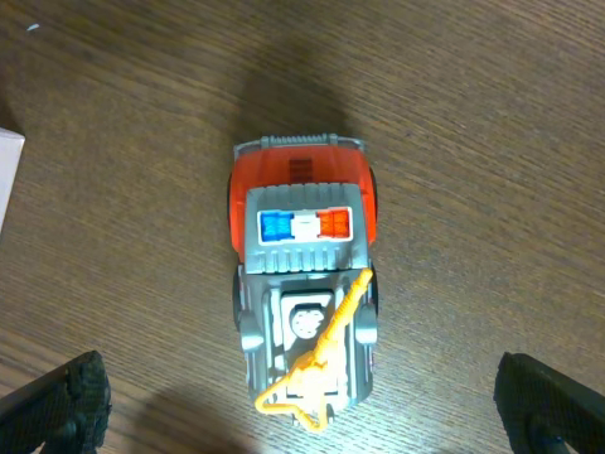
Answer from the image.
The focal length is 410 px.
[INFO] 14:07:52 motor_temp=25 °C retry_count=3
With the red-and-grey toy truck at pixel <305, 303> as zero, what's the depth of point <25, 19>, in centimeters?
5.8 centimeters

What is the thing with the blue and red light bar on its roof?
It is a toy truck.

Say the depth of point <194, 117>. (in centimeters)
19.7 centimeters

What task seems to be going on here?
The gripper seems to be lining up to pick up a toy vehicle, though it hasn't touched it yet.

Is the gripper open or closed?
The gripper is open, with its two dark fingertips well apart.

Tell me the distance from the camera to point <469, 251>. (in centimeters)
20.7 centimeters

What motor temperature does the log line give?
The log line gives a motor temperature of 25 °C.

